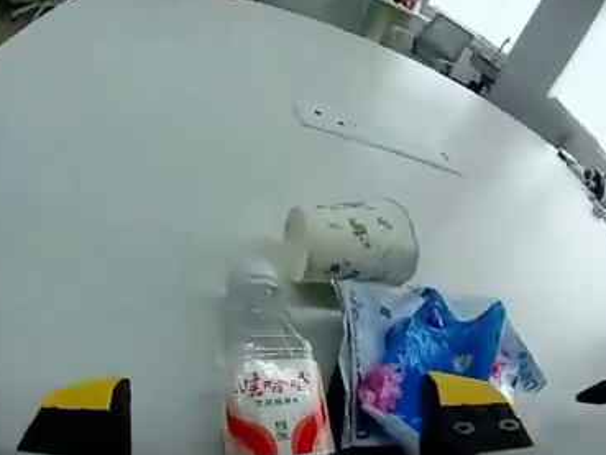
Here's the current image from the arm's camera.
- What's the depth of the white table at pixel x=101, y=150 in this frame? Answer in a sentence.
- Its depth is about 10.2 inches.
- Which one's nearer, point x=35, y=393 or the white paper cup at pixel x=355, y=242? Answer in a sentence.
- Point x=35, y=393 is closer.
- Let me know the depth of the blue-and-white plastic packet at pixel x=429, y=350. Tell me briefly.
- Close to 8.0 inches.
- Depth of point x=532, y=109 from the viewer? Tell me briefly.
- 57.6 inches or so.
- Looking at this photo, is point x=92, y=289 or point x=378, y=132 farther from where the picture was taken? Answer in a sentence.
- Point x=378, y=132 sits farther back.
